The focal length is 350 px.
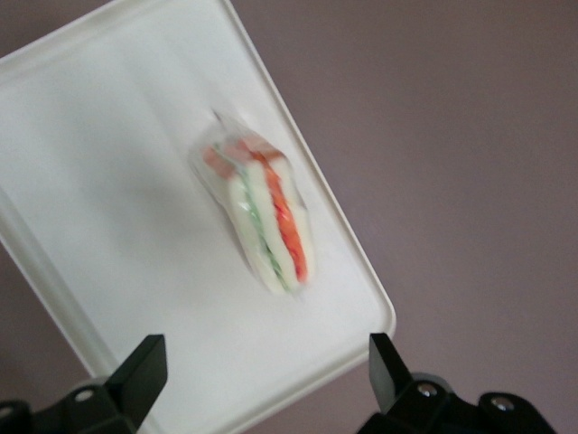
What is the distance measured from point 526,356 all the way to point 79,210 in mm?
460

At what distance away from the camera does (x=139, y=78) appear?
0.985 feet

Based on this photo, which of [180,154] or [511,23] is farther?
[511,23]

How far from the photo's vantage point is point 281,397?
33.2 centimetres

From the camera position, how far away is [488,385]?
14.00 inches

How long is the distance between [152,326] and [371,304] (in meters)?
0.206

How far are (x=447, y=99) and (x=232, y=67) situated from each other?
0.202 metres

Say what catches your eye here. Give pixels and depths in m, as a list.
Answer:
- sandwich (260,227): 0.259 m

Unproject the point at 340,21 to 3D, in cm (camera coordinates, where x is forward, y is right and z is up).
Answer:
(31.4, 4.4, 17.8)

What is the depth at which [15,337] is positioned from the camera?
30.7cm

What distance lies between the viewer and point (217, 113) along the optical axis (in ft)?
1.012

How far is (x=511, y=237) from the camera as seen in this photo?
0.346m

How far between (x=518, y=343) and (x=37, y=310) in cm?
46.5

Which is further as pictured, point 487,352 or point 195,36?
point 487,352

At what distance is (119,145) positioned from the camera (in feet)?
0.992

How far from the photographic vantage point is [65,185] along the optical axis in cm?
30.1

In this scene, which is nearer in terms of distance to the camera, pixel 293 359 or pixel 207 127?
pixel 207 127

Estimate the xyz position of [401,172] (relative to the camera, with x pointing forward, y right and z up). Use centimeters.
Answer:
(33.0, 10.3, 4.3)
